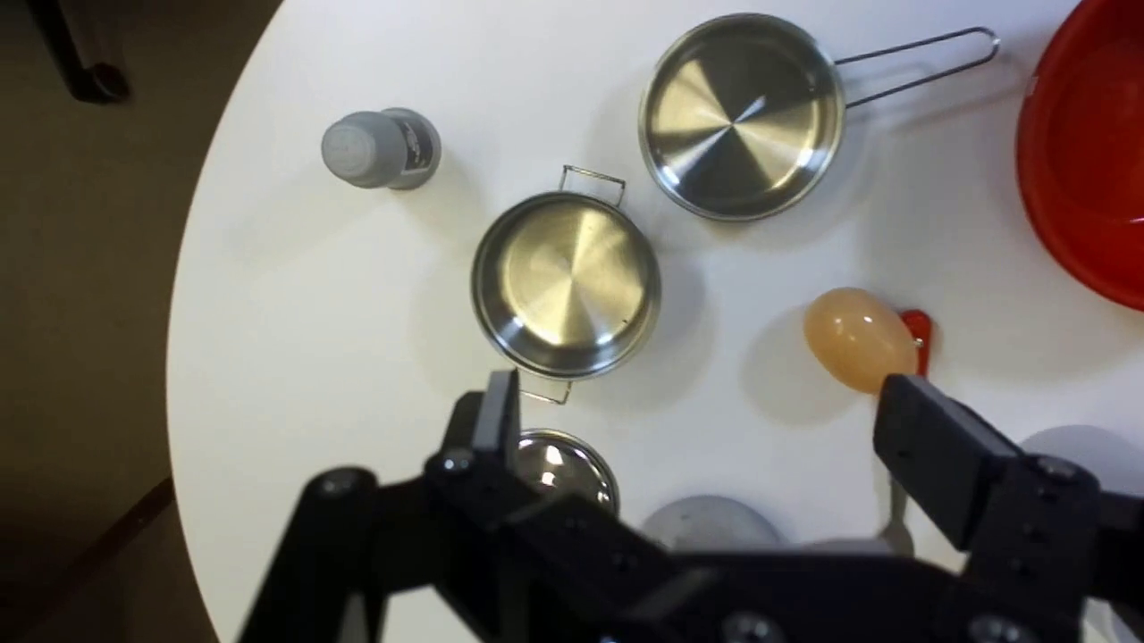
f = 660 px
Looking at the picture, what's the actual width of the grey bottle?

1.4 inches

Measure the width of the low two-handled steel bowl located at <566, 269> from the image.

3.8 inches

What's the distance to the low two-handled steel bowl located at <566, 269> from the camera position?

13.9 inches

Say which is nearer to the lens: the grey bottle or the lid located at <561, 465>.

the grey bottle

